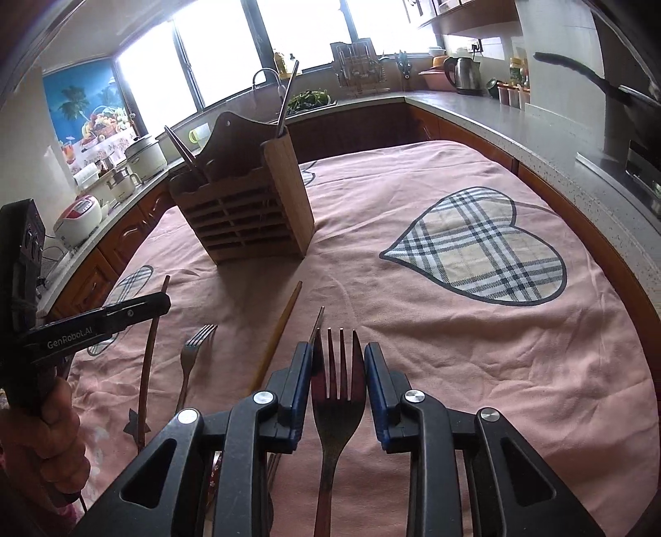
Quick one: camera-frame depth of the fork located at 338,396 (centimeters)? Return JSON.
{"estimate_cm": 11.1}
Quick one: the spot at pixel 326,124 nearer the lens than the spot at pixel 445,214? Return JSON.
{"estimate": false}
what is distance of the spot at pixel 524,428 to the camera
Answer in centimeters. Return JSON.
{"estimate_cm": 10.4}
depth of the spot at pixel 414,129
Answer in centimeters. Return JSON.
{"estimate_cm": 99.2}
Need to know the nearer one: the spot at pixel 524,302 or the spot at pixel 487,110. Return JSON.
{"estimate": "spot at pixel 524,302"}
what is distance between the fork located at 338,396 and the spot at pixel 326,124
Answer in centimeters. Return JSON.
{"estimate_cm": 130.7}
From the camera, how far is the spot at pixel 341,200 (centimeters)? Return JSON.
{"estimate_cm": 36.8}
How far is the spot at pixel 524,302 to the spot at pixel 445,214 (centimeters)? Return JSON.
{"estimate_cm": 15.3}
